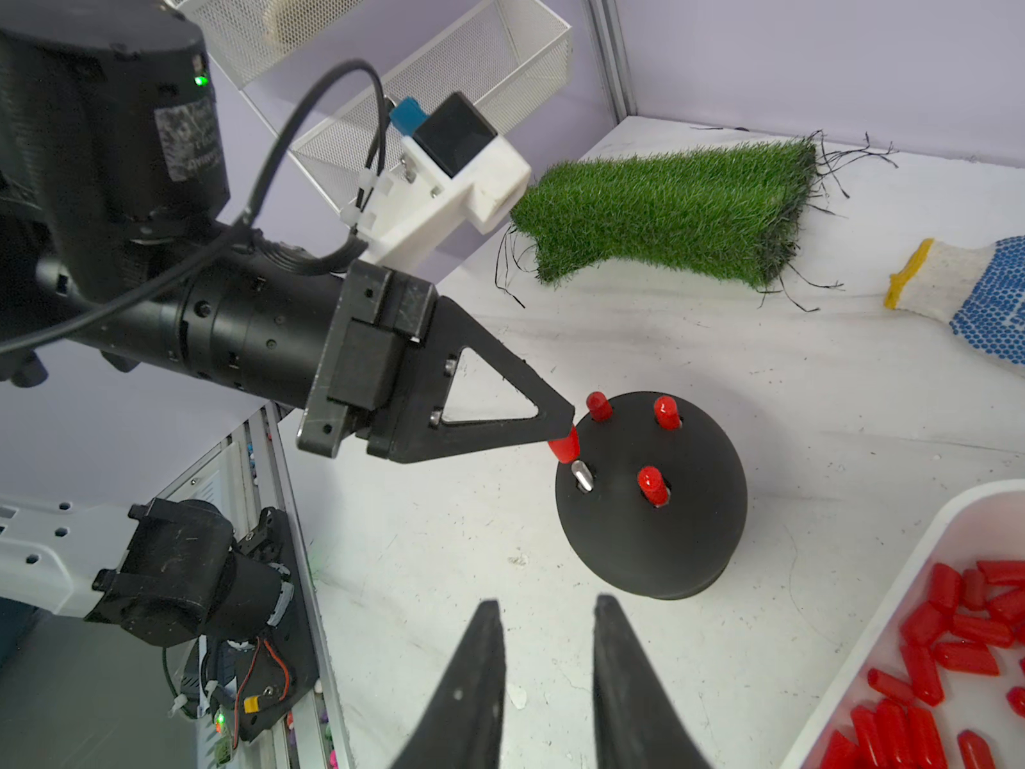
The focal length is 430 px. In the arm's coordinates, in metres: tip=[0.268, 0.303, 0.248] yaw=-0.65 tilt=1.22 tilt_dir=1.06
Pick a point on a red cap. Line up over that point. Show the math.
Red cap: at (666, 407)
Going straight down, the gripper lands at: (683, 729)
Error right in the image ≈ 0.032 m, after correcting for the viewing angle (in raw pixels, the point is left of the landing spot)
Error up in the image ≈ 0.118 m
Image right, in the arm's axes = (cos(yaw), sin(yaw)) = (cos(-0.65), sin(-0.65)) = (0.796, -0.605)
Image up, in the arm's axes = (-sin(yaw), cos(yaw)) = (0.605, 0.796)
Move = error right * image right + error up * image up = 0.032 * (0.796, -0.605) + 0.118 * (0.605, 0.796) = (0.097, 0.075) m
Target = tip + move = (0.268, 0.303) + (0.097, 0.075) = (0.365, 0.378) m
Length of the move = sqrt(0.097^2 + 0.075^2) = 0.123 m
Already lined up (within 0.02 m)? 0.123 >= 0.02, so no
